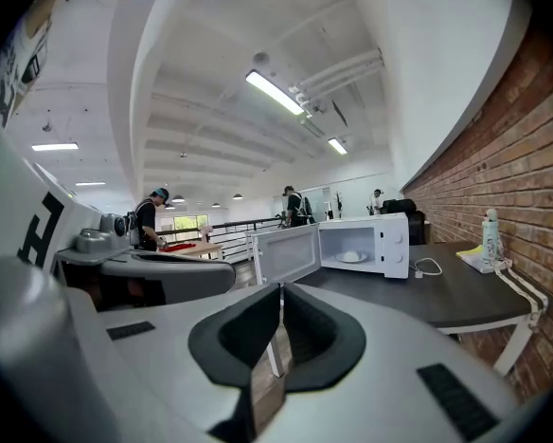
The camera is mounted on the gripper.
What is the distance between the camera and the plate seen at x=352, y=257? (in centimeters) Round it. About 65 cm.
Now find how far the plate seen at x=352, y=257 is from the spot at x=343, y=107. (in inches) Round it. About 127 in.
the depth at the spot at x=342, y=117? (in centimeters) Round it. About 225 cm.
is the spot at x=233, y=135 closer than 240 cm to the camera No.
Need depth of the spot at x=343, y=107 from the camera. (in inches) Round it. About 91 in.
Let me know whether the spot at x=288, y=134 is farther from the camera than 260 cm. Yes.
